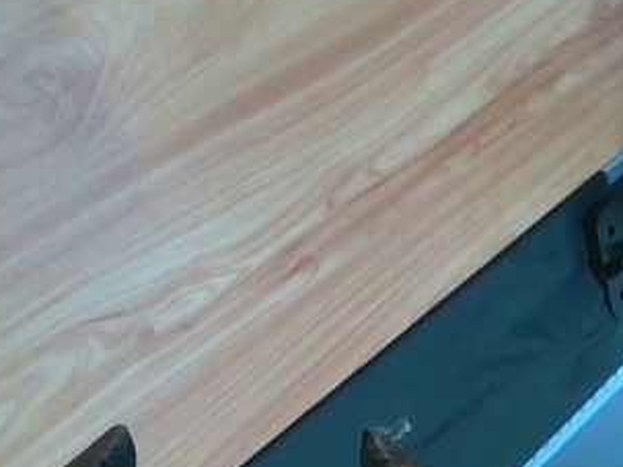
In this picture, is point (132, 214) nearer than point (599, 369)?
Yes

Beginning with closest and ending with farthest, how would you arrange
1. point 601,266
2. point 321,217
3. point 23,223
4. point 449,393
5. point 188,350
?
point 23,223
point 188,350
point 321,217
point 449,393
point 601,266

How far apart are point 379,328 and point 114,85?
0.158 metres

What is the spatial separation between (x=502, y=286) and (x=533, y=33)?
0.117 m

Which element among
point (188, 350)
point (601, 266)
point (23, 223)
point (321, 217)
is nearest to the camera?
point (23, 223)

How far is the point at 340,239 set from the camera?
1.094 feet

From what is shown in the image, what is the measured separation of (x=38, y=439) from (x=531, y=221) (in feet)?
0.851

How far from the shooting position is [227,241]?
30.0 cm

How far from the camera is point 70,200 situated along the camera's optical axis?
261 millimetres

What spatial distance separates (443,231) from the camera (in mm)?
370

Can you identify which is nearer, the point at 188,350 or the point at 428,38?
the point at 188,350

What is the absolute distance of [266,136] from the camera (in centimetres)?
30.5

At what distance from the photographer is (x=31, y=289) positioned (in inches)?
10.07

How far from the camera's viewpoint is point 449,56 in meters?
0.357

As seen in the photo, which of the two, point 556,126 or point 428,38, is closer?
point 428,38

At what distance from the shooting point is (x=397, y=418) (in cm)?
36.6

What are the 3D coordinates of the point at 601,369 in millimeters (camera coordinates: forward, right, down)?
(456, 162, 77)

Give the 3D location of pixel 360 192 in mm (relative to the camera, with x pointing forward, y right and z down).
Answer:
(337, 20, -16)

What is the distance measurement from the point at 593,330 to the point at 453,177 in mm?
141

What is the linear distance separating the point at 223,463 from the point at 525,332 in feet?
0.590

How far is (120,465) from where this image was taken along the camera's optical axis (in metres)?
0.123

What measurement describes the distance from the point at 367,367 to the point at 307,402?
34mm

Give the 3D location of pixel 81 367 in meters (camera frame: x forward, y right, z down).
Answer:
(0.270, -0.080, 0.046)
